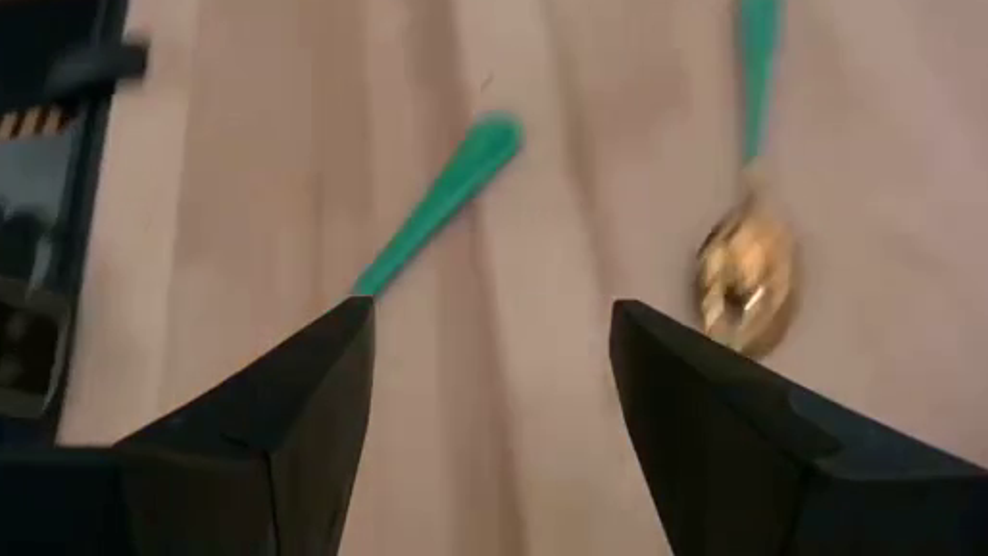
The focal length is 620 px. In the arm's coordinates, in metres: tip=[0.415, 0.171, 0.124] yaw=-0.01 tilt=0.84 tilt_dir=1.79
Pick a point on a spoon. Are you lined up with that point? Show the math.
Spoon: pixel (748, 251)
Going straight down, the gripper lands at: (556, 417)
Error right in the picture ≈ 0.074 m
Error up in the picture ≈ 0.056 m
Picture right, in the arm's axes = (cos(yaw), sin(yaw)) = (cos(-0.01), sin(-0.01)) = (1.000, -0.010)
Picture up, in the arm's axes = (-sin(yaw), cos(yaw)) = (0.010, 1.000)
Move = error right × picture right + error up × picture up = 0.074 × (1.000, -0.010) + 0.056 × (0.010, 1.000) = (0.075, 0.055) m
Goal = tip + move = (0.415, 0.171) + (0.075, 0.055) = (0.490, 0.226) m
Length of the move = √(0.075² + 0.055²) = 0.093 m
Lined up (within 0.02 m)? 0.093 ≥ 0.02, so no
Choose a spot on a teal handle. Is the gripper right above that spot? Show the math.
Teal handle: pixel (762, 0)
Going straight down, the gripper lands at: (556, 417)
Error right in the picture ≈ 0.103 m
Error up in the picture ≈ 0.170 m
Picture right, in the arm's axes = (cos(yaw), sin(yaw)) = (cos(-0.01), sin(-0.01)) = (1.000, -0.010)
Picture up, in the arm's axes = (-sin(yaw), cos(yaw)) = (0.010, 1.000)
Move = error right × picture right + error up × picture up = 0.103 × (1.000, -0.010) + 0.170 × (0.010, 1.000) = (0.105, 0.169) m
Goal = tip + move = (0.415, 0.171) + (0.105, 0.169) = (0.520, 0.340) m
Length of the move = √(0.105² + 0.169²) = 0.199 m
Lined up (within 0.02 m)? 0.199 ≥ 0.02, so no
